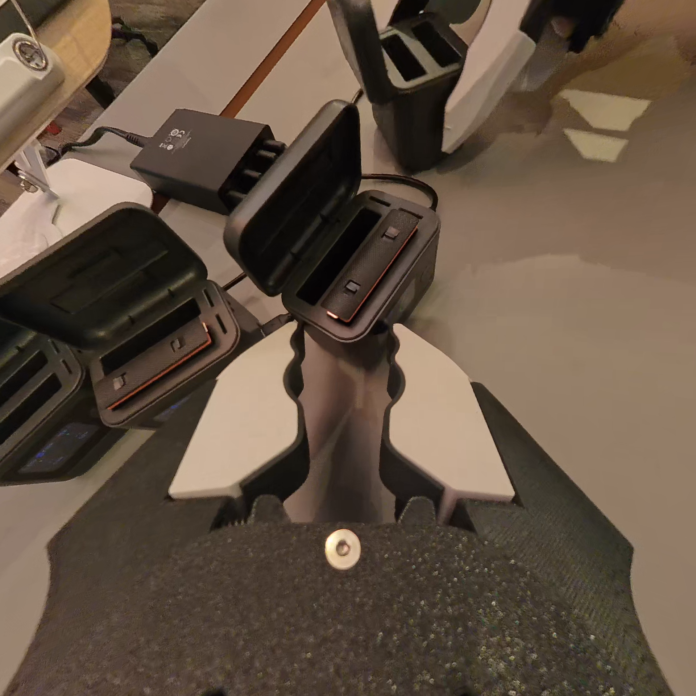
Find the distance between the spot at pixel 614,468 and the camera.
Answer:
about 12.9cm
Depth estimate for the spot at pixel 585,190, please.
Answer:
about 17.6cm
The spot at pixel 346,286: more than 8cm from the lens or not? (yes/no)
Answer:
yes
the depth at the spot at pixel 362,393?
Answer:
about 16.3cm
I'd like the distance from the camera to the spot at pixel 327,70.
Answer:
about 26.7cm
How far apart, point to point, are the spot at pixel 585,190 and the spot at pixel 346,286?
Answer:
about 16.7cm
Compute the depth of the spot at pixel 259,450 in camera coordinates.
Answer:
about 7.0cm
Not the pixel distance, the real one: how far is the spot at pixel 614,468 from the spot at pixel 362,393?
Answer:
about 11.8cm
